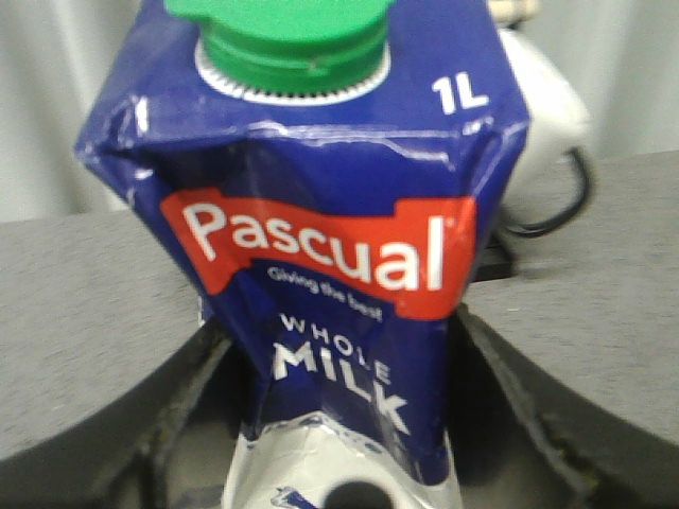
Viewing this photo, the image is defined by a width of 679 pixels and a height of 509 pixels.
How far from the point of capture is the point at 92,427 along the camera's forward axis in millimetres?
70

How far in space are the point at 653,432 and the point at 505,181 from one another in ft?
0.874

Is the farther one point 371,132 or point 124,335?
point 124,335

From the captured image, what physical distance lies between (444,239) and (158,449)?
0.162 feet

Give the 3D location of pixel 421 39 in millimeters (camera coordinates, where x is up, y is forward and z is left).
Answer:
(32, 88, -14)

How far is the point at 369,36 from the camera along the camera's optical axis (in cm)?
7.9

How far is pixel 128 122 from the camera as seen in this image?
0.269 ft

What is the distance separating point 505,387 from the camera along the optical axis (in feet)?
0.265

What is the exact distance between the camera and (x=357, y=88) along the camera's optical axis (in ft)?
0.270

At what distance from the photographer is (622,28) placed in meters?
0.474

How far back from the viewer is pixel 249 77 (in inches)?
3.24

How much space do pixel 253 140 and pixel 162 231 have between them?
0.076ft

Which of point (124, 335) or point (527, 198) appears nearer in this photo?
point (124, 335)

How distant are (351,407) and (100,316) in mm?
297

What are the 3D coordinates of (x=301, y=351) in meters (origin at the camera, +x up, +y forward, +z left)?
(-0.025, 0.110, 0.008)

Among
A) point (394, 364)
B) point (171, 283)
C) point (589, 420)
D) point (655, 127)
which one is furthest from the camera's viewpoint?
point (655, 127)

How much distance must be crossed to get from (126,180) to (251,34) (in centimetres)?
3.0

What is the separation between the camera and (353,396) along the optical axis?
0.114m

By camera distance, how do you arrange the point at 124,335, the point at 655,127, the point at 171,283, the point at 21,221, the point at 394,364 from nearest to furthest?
the point at 394,364 → the point at 124,335 → the point at 171,283 → the point at 21,221 → the point at 655,127

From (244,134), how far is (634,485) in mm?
65

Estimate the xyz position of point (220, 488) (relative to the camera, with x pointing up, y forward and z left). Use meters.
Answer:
(-0.045, 0.093, 0.021)

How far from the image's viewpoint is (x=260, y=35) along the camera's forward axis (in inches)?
3.01

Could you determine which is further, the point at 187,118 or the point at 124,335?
the point at 124,335
